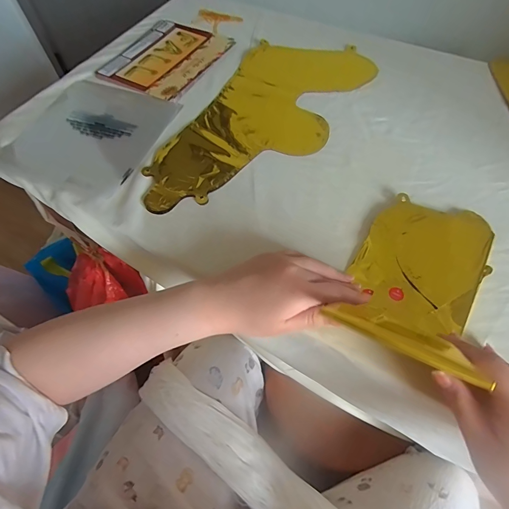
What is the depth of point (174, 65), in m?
0.596
